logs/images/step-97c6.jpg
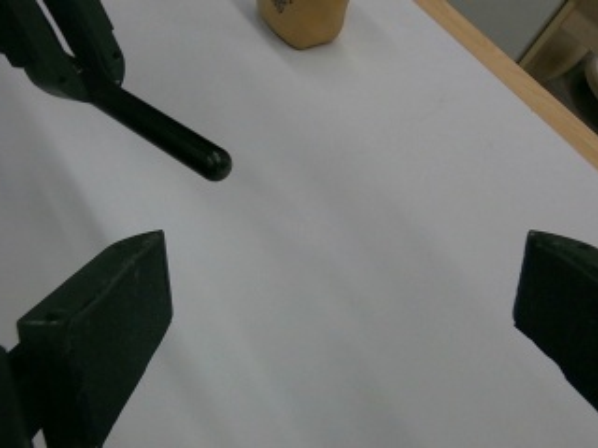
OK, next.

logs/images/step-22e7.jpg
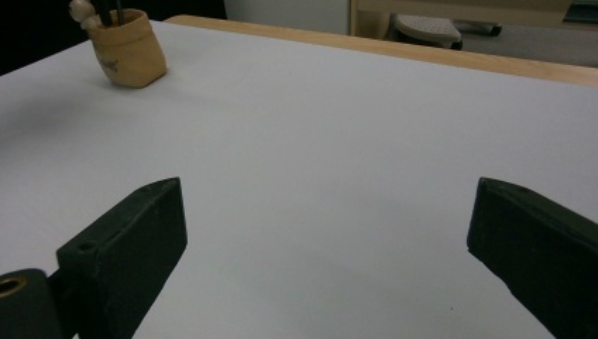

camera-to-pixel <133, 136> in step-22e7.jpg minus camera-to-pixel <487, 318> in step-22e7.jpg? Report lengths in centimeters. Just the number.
15.5
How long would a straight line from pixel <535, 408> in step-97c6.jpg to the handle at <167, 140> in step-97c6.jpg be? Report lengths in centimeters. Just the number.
25.3
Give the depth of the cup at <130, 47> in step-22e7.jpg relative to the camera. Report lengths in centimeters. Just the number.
36.9
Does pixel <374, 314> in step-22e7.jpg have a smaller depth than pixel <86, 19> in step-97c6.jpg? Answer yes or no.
no
